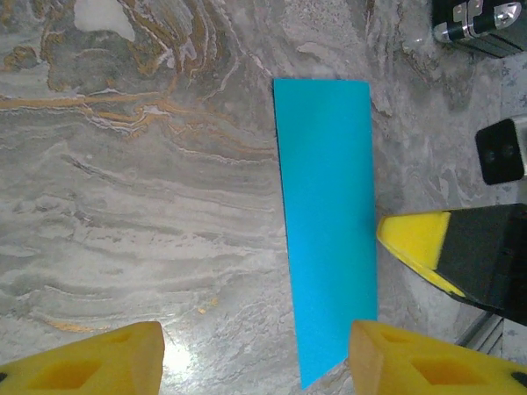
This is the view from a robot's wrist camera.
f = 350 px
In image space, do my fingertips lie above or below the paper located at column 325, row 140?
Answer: below
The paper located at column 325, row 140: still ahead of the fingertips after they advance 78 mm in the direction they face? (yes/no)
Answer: yes
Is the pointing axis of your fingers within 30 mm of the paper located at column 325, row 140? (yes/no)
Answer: no
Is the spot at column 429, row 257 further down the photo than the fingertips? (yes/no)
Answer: no
